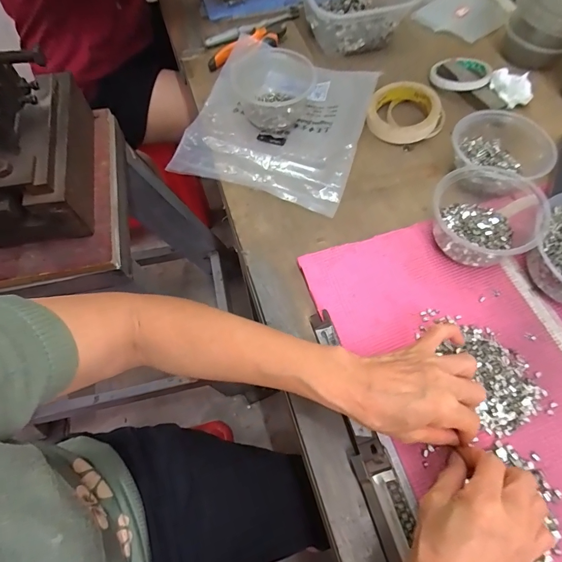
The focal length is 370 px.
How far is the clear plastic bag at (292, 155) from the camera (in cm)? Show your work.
Edges: (185, 131), (348, 178)
Actual span across the view ≈ 24.0 cm
Apparent span = √((348 - 185)² + (178 - 131)²) = 170 px
Distance from the camera = focal length · actual span / apparent span = 370 · 24.0 / 170 = 52.2 cm
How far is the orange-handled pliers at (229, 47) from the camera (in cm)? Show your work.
Edges: (208, 61), (286, 30)
Actual span across the view ≈ 13.6 cm
Apparent span = √((286 - 208)² + (61 - 30)²) = 84 px
Distance from the camera = focal length · actual span / apparent span = 370 · 13.6 / 84 = 59.9 cm
